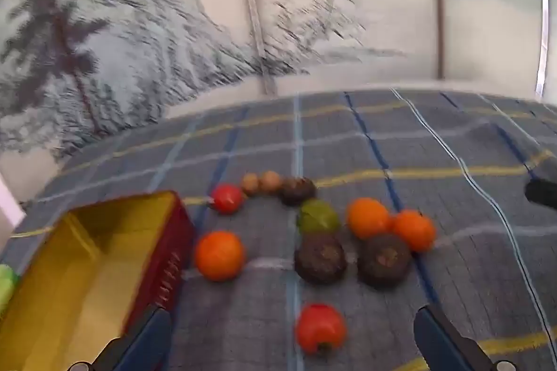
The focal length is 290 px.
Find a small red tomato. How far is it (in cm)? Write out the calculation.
Location: (321, 329)
Endpoints: (296, 328), (346, 328)
Size in the image = 346 - 296 = 50 px
True size: about 3.1 cm
Distance = focal length * true size / size in the image = 290 * 3.1 / 50 = 18.0 cm
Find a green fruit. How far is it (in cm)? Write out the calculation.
Location: (316, 216)
Endpoints: (298, 216), (337, 214)
Size in the image = sqrt((337 - 298)^2 + (216 - 214)^2) = 39 px
True size: about 3.3 cm
Distance = focal length * true size / size in the image = 290 * 3.3 / 39 = 24.5 cm
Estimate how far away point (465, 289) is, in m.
0.191
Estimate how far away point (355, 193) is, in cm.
30.1
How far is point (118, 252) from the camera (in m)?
0.283
